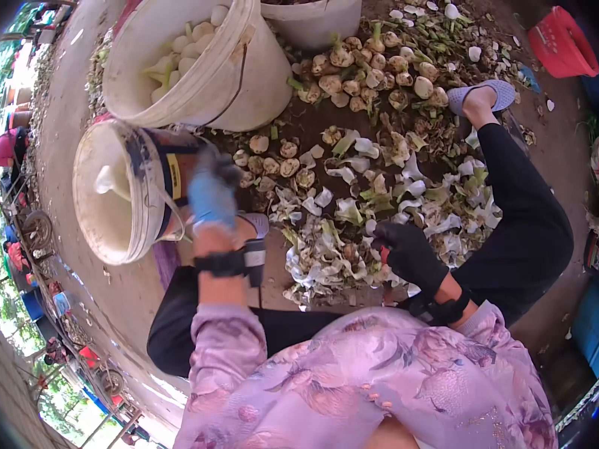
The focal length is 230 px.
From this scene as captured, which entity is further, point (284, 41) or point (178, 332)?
point (284, 41)

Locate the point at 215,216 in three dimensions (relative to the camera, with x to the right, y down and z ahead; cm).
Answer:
(-11.4, -1.1, 29.7)

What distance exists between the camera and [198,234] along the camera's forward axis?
0.29m

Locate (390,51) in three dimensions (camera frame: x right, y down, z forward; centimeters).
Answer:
(24.6, -46.8, 45.1)

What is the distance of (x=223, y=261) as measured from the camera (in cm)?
29.6

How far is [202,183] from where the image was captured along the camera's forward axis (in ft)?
1.01

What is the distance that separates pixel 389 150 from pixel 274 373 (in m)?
0.51

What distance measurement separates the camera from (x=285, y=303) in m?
0.73

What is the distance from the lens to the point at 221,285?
0.30 m

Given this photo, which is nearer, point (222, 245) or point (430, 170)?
point (222, 245)

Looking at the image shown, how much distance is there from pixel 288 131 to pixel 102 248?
0.56m

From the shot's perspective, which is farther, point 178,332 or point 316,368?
point 178,332

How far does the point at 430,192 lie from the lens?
20.33 inches

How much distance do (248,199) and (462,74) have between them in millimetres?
707

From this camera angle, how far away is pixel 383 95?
1.577 ft

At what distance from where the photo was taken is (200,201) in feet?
0.99

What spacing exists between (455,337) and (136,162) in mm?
540

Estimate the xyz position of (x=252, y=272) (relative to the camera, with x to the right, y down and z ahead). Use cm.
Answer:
(-6.7, 6.8, 31.9)

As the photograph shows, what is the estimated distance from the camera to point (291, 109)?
1.804ft

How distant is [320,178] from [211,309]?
42.0 centimetres

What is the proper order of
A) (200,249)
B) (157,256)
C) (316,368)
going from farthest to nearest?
(157,256), (200,249), (316,368)

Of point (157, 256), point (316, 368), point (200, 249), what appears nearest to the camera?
point (316, 368)

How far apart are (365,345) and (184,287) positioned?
1.104ft
